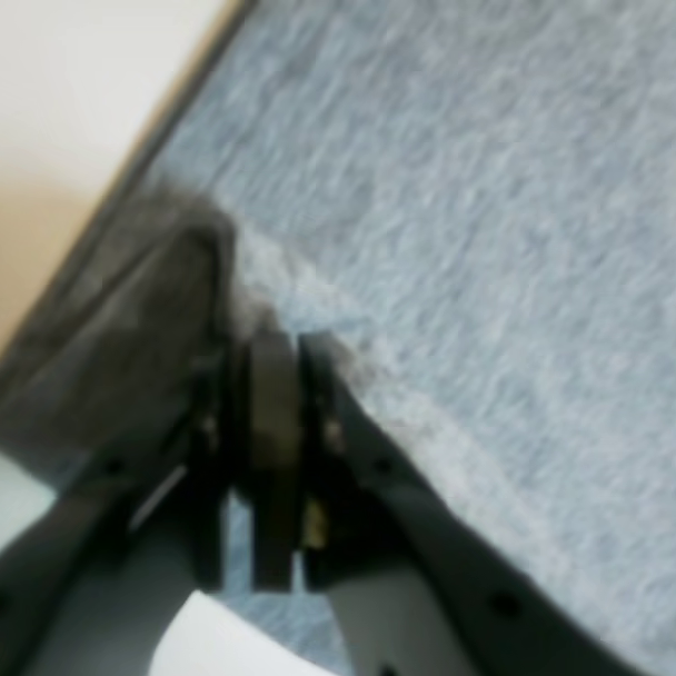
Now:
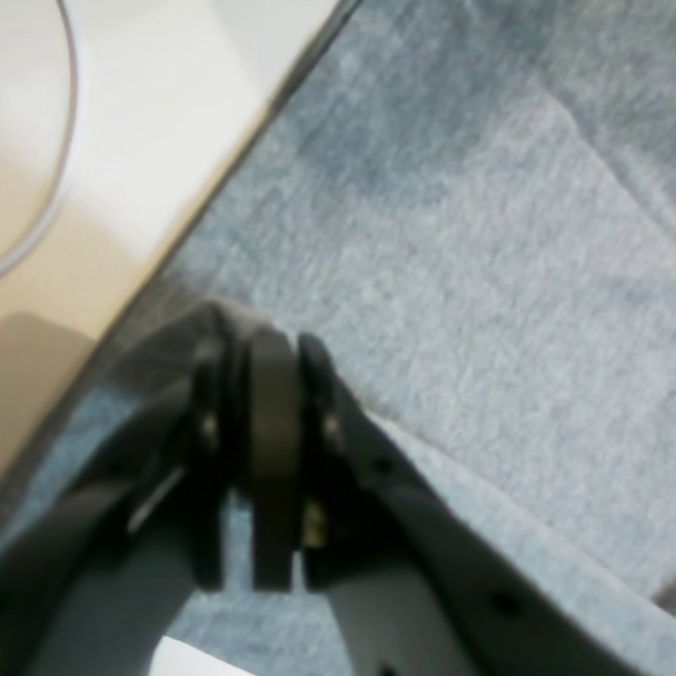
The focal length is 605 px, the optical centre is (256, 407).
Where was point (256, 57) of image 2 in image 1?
out of view
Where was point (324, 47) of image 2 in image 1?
out of view
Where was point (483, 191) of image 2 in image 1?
out of view
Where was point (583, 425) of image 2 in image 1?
out of view
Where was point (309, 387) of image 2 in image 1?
on the gripper
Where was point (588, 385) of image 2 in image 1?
out of view
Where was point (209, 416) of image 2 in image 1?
on the gripper
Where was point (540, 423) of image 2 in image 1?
out of view
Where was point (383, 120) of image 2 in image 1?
out of view
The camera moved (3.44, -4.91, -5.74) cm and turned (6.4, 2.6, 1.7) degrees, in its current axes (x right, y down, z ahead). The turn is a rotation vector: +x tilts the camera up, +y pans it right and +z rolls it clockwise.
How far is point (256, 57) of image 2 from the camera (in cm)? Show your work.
Match in image 1: out of view, so can't triangulate
Estimated depth ≈ 20.8 cm
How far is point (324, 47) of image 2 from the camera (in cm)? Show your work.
Match in image 1: out of view, so can't triangulate
Estimated depth ≈ 21.7 cm
